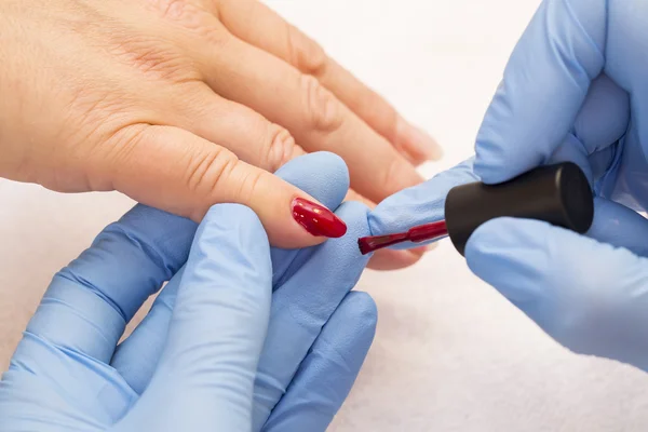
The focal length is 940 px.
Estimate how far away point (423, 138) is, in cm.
33.8
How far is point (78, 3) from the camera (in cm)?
28.8
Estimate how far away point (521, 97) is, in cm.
23.6
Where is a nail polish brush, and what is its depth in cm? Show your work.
Pixel: (504, 201)
Endpoints: (358, 242), (589, 188)
Apparent size = √((589 − 358)² + (242 − 188)²) = 237 px
Actual size ≈ 5.8 cm
Depth = focal length × actual size / apparent size = 940 × 5.8 / 237 = 23.0 cm
